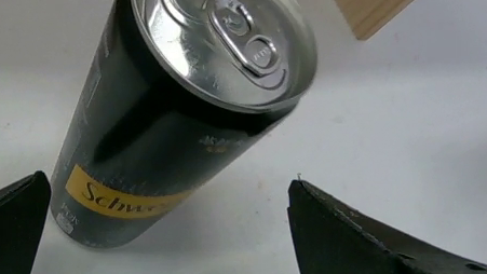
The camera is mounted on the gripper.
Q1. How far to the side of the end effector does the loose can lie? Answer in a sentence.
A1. Taken left-right from the claw, the loose can is located 4 millimetres to the right.

